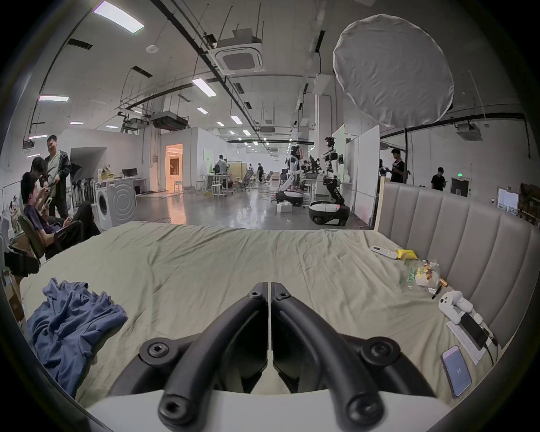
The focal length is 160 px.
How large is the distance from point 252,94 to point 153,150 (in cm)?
514.3

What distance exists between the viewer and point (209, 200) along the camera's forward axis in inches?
186.17

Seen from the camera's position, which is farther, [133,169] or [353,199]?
[133,169]

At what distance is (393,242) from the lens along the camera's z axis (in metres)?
0.766

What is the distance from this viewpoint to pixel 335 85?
461.4 centimetres

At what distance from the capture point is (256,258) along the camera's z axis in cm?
65.3

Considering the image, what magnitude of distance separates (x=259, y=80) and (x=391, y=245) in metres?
7.179

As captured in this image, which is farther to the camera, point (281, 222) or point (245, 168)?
point (245, 168)

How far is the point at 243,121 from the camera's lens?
680.8 centimetres

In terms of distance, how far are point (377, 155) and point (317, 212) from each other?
1418mm

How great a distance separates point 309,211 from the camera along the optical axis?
283.6cm

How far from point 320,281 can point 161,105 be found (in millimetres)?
8289

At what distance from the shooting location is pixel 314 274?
542 mm

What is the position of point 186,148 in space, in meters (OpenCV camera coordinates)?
(-3.752, -3.063, 6.159)

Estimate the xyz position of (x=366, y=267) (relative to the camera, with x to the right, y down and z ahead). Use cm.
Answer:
(39.7, 21.3, 55.6)

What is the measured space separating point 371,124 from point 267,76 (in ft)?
16.232

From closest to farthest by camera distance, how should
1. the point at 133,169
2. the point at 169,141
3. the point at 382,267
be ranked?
the point at 382,267 < the point at 133,169 < the point at 169,141

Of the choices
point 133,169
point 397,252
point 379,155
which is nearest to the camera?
point 397,252

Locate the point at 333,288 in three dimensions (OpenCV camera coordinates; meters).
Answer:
(0.209, 0.236, 0.464)

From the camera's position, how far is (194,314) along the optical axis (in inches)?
13.15

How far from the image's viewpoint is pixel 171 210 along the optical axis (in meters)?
3.547

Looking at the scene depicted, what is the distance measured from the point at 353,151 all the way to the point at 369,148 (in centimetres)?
90.5

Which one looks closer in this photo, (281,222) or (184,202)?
(281,222)
